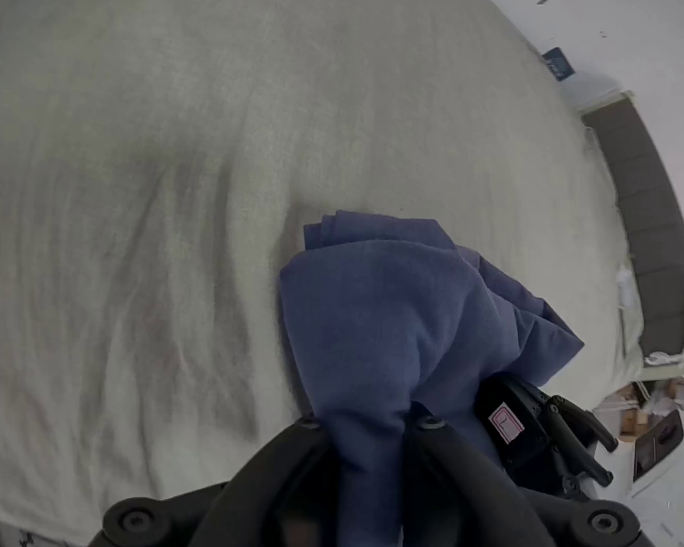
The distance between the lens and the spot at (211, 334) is 0.106 metres.
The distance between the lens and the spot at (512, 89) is 0.374 metres.
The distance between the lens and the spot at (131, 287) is 0.092 metres.
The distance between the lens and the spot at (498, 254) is 0.228 metres.
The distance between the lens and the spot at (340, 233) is 0.123 metres.
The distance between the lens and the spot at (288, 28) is 0.148 metres.
